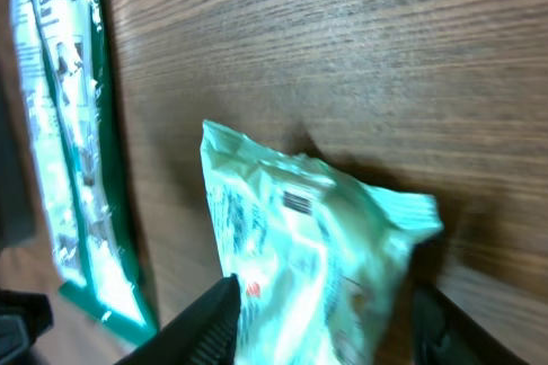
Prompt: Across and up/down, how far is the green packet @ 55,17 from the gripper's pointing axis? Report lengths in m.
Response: left by 0.157 m, then up by 0.060 m

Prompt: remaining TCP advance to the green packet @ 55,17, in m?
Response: 0.153 m

